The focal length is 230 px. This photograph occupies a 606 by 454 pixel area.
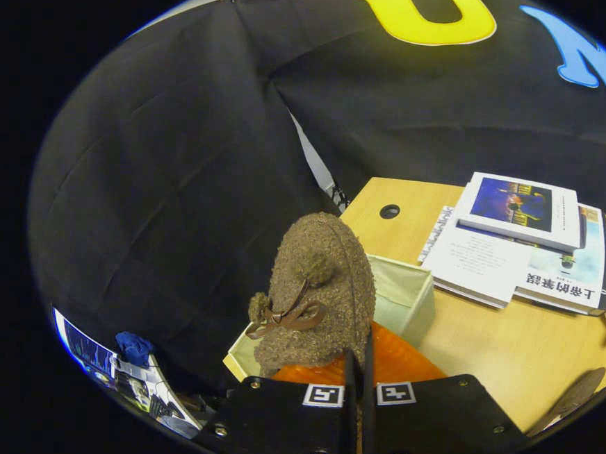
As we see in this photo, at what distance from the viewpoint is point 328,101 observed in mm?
677

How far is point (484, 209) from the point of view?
305 millimetres

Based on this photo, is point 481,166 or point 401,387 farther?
point 481,166

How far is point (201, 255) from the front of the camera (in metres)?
0.816

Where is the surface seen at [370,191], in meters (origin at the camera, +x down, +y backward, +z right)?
(-0.133, -0.697, 0.210)

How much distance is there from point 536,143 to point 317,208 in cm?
93.7

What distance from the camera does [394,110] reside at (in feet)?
1.759

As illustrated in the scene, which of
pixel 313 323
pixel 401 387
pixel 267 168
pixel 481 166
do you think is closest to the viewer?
pixel 401 387

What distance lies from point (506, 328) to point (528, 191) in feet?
0.986

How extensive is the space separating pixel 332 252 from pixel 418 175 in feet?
2.146

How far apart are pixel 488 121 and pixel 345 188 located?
2.346 feet

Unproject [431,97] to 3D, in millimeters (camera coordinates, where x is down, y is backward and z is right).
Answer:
(-390, -424, 296)

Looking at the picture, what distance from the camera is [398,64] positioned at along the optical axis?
0.407 metres

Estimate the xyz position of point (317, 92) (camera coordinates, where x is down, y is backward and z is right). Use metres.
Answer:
(-0.539, -0.672, 0.017)

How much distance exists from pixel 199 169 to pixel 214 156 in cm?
7.3

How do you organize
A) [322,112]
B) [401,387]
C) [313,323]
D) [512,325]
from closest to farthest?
[401,387], [313,323], [512,325], [322,112]

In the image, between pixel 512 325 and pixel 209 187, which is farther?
pixel 209 187

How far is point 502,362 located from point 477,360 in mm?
47

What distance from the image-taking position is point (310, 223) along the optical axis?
0.150 m

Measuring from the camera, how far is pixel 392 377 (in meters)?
0.068

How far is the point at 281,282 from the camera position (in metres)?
0.138

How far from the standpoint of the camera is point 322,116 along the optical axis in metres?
0.752

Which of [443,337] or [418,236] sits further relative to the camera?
[418,236]
